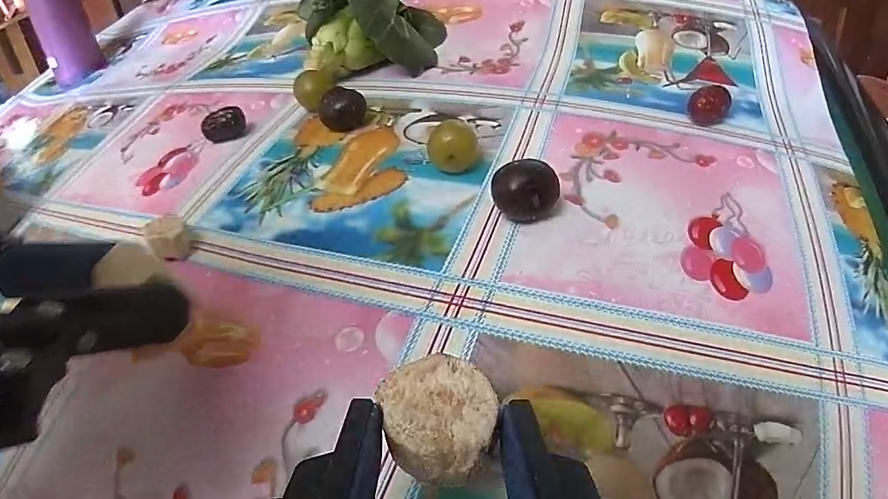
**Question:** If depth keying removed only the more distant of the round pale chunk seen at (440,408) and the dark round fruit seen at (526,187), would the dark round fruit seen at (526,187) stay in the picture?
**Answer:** no

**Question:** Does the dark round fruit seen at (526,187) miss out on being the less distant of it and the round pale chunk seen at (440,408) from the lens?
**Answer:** yes

